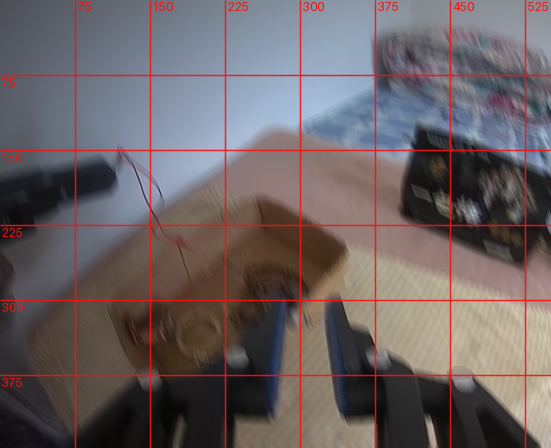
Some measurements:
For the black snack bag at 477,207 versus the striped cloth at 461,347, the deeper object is the black snack bag.
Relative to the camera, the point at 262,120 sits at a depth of six hundred seventy-four millimetres.
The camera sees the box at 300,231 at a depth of three hundred seventy-three millimetres.
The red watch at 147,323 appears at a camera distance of three hundred fifteen millimetres.
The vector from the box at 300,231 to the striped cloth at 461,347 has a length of two hundred fifty-three millimetres.
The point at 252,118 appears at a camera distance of six hundred forty-eight millimetres.
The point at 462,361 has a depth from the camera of two hundred thirty-eight millimetres.
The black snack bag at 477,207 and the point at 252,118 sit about five hundred twenty-three millimetres from each other.
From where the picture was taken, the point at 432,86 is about eight hundred seventy-eight millimetres away.
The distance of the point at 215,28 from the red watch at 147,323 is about five hundred thirty-eight millimetres.
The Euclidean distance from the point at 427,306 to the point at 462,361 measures eighty-six millimetres.
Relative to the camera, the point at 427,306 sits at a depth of three hundred two millimetres.
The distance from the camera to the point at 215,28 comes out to four hundred sixty-three millimetres.
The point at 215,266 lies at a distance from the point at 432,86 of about one thousand twenty-eight millimetres.
